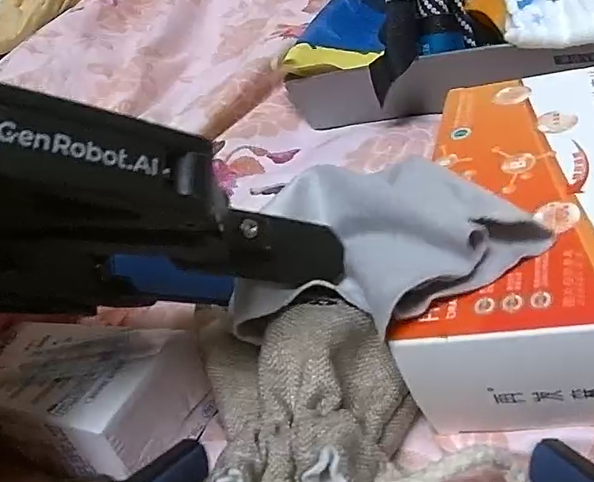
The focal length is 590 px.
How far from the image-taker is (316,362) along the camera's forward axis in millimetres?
143

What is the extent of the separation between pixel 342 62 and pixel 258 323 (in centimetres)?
20.7

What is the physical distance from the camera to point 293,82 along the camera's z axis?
318 millimetres

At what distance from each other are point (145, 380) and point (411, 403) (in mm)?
83

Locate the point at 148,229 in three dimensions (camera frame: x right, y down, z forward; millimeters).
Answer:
(-33, -3, 129)

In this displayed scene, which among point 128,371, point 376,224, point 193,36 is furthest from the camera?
point 193,36

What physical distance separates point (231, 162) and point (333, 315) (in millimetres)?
179

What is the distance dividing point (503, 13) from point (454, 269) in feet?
0.53

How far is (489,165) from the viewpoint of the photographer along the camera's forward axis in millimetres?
172

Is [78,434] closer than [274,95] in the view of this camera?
Yes

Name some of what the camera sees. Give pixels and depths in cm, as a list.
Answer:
- small white box (84,399): 17.7 cm
- grey cloth (401,233): 15.4 cm
- pouch (314,392): 13.7 cm

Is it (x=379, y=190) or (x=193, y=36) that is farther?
(x=193, y=36)

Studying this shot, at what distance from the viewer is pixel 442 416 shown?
149 millimetres

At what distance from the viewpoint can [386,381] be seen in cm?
14.7

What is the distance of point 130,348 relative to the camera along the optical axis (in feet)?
0.64

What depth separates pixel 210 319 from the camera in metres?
0.20

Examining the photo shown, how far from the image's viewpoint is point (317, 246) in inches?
6.07

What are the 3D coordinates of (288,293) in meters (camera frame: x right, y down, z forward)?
(-0.002, 0.014, 0.159)
